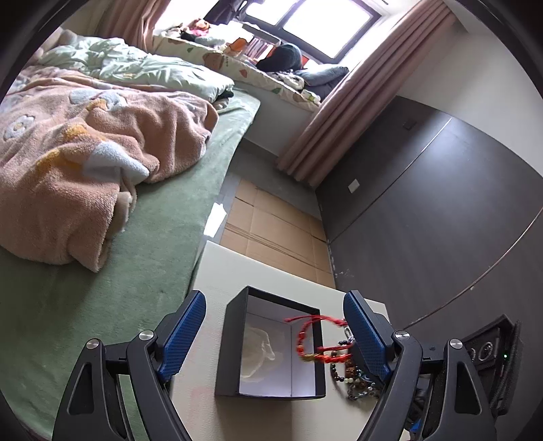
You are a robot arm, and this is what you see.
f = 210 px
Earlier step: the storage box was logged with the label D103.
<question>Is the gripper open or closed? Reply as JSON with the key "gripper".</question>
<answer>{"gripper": "open"}</answer>
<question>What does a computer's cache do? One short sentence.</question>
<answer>A cache keeps frequently used data close at hand so it can be accessed faster.</answer>
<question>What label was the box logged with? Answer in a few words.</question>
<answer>It was labelled D103.</answer>
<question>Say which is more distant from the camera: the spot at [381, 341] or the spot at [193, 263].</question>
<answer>spot at [193, 263]</answer>
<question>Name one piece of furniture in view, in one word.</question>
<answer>Bed</answer>
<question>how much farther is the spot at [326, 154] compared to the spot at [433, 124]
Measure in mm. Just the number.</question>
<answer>731</answer>
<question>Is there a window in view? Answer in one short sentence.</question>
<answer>Yes, there is a window at the top of the view.</answer>
